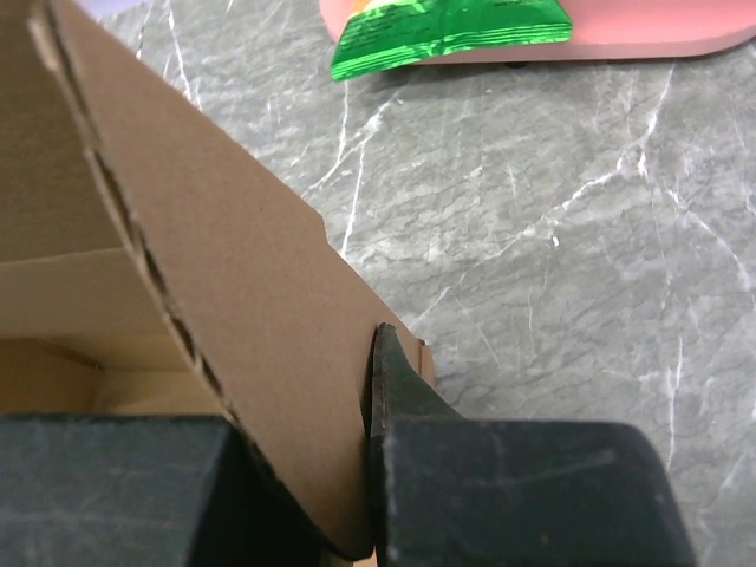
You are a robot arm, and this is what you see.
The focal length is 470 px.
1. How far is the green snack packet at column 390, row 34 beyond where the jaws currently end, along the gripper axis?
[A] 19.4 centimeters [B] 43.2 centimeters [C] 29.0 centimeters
C
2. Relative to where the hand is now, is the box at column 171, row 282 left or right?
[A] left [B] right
A
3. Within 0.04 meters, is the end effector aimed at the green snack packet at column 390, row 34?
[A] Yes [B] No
A
